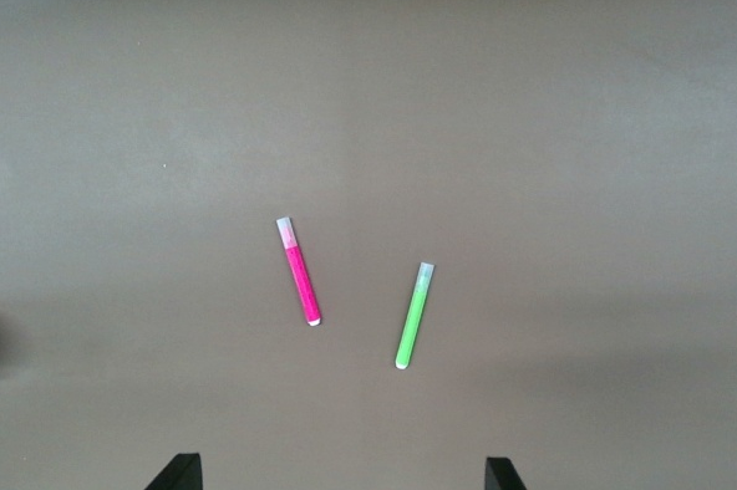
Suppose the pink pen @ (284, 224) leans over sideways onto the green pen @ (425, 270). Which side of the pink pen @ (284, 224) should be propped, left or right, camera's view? Right
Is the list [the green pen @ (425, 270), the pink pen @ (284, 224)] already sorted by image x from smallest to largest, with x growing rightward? No
